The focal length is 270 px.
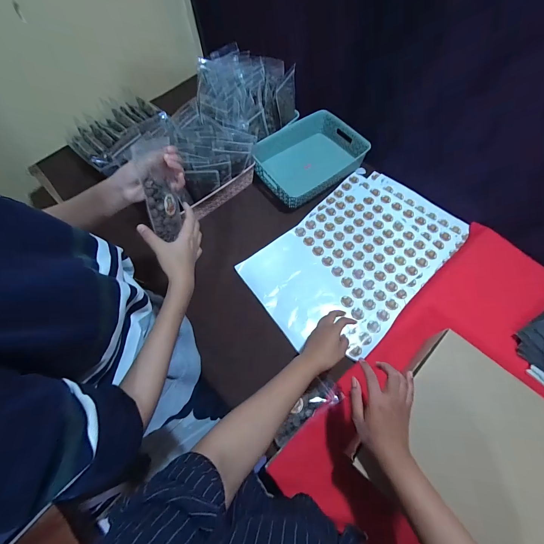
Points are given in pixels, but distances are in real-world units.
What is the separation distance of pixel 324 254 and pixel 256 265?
0.19 m

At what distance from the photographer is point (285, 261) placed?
2.467 feet

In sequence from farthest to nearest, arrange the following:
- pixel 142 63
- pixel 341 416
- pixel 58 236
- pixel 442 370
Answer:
pixel 142 63 → pixel 341 416 → pixel 442 370 → pixel 58 236

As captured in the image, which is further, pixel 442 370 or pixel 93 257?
pixel 442 370

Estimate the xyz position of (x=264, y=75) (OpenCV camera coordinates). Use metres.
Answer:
(-0.023, -0.611, 0.853)

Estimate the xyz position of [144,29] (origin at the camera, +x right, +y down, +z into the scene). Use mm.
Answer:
(-499, -950, 1075)

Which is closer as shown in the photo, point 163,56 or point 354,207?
point 354,207

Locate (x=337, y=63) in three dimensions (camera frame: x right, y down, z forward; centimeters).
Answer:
(17.6, -55.9, 73.6)

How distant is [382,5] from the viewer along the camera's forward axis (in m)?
0.62

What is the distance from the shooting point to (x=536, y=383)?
1.904 feet

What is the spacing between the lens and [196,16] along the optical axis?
3.552ft

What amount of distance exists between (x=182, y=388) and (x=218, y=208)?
48.5 centimetres

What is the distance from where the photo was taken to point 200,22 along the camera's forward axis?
1092 millimetres

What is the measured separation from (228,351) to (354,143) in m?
0.73

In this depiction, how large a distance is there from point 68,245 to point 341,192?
71.9cm

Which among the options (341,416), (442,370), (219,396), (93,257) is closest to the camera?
(93,257)

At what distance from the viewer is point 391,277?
0.72 meters

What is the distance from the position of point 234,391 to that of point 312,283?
1.067 feet

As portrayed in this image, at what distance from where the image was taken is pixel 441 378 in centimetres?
47.3

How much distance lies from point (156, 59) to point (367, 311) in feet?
4.19

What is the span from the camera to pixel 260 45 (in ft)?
3.50

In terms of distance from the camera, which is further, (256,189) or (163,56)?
(163,56)

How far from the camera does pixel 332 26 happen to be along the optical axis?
2.263 ft
